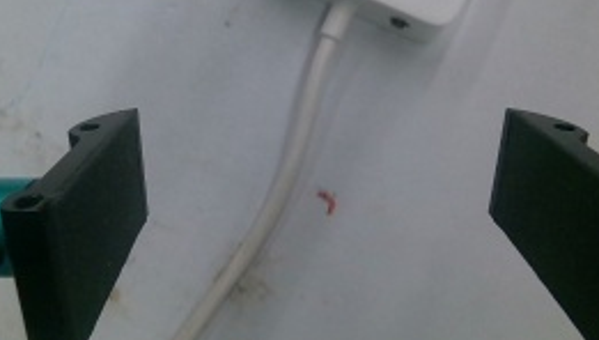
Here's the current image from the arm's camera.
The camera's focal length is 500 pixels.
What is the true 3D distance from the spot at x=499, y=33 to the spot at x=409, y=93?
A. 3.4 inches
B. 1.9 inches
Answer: B.
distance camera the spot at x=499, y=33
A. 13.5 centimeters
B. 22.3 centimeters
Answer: B.
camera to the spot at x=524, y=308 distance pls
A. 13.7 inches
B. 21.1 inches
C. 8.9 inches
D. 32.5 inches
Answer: C.
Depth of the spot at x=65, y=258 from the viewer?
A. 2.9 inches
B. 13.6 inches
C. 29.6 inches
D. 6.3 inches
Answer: A.
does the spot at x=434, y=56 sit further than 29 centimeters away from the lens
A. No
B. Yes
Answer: A.
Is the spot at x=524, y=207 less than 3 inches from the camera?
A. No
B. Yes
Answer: A.
